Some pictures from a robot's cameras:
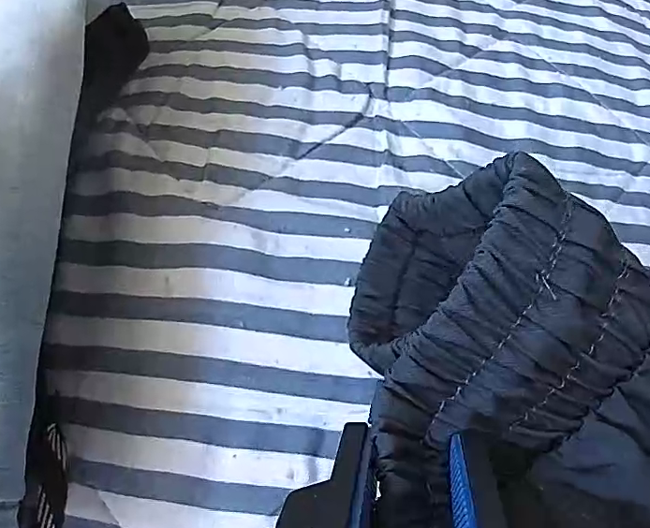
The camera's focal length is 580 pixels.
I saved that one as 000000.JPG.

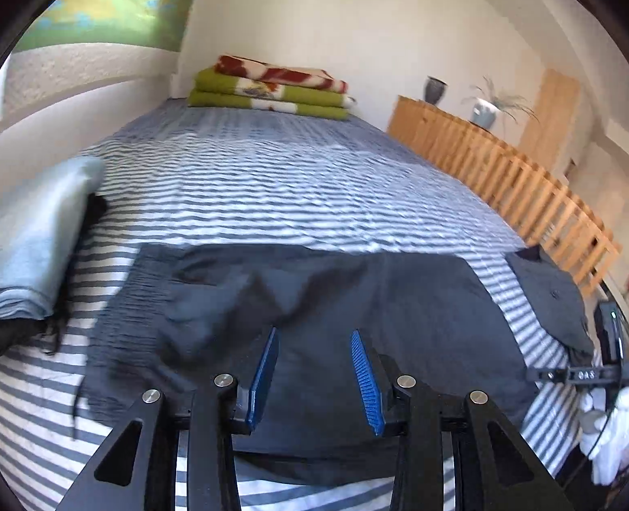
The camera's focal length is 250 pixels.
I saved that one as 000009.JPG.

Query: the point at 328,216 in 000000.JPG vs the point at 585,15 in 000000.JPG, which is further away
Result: The point at 585,15 in 000000.JPG
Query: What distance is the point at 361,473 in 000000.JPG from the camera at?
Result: 0.097 metres
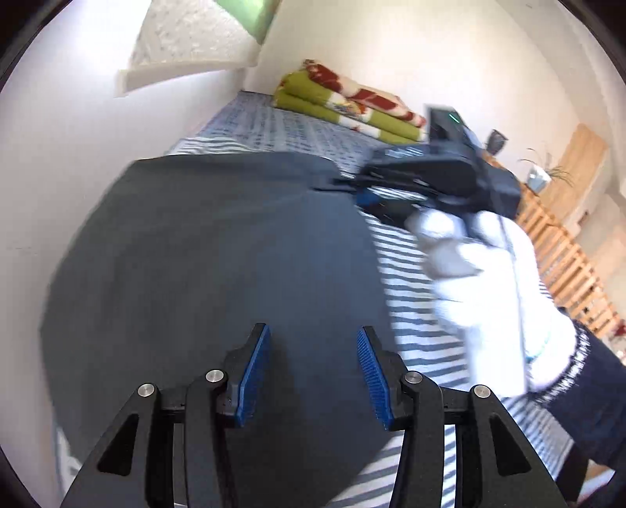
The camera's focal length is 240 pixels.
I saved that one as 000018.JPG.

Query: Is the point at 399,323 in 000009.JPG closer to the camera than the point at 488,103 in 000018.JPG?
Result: Yes
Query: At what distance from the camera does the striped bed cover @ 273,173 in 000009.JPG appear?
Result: 0.577 metres
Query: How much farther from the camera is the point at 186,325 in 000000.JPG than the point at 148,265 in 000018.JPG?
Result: 0.078 metres
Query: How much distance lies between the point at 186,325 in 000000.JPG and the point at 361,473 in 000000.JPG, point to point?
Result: 0.151 metres
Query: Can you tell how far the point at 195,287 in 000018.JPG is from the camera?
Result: 0.156 metres
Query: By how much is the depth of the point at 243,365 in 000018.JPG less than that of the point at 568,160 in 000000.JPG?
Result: 0.206 metres
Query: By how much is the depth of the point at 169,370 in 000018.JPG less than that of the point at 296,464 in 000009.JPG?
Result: 0.028 metres
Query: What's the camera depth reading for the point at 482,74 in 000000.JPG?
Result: 0.322 metres
